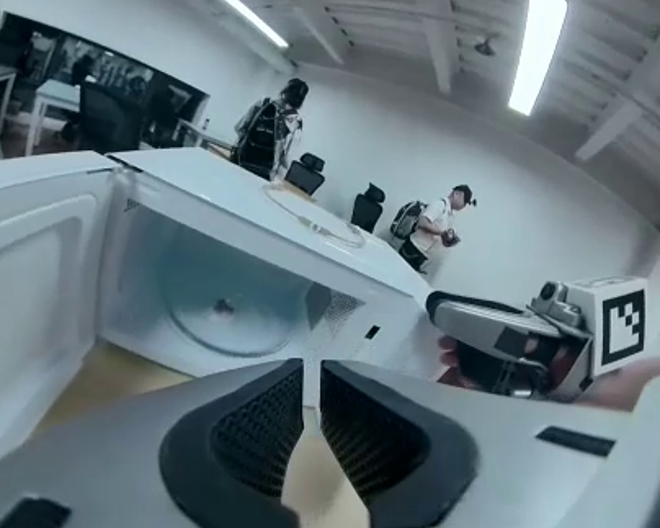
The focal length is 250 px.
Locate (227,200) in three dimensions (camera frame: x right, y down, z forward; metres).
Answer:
(-0.103, -0.064, 0.230)

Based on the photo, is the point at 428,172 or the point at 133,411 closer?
the point at 133,411

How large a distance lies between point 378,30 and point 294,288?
342.8 cm

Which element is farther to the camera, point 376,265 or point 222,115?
point 222,115

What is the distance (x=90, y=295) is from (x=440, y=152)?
10.297 feet

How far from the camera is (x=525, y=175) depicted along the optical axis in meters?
2.223

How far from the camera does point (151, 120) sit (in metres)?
2.696

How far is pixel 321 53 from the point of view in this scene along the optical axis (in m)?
3.056

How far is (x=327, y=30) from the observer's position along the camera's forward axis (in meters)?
2.409

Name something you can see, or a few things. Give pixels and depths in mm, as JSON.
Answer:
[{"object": "plate", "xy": [219, 313], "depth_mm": 400}]

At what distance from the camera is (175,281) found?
39.2cm

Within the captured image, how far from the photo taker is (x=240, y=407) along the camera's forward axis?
0.231 feet

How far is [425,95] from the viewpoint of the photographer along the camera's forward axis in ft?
8.412

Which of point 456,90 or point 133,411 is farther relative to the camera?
point 456,90

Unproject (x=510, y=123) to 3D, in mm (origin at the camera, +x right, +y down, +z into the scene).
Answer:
(2070, -1532, 2199)

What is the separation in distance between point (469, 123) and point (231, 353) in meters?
3.226

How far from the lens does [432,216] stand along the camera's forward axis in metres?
2.257

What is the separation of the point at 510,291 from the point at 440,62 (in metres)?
2.538
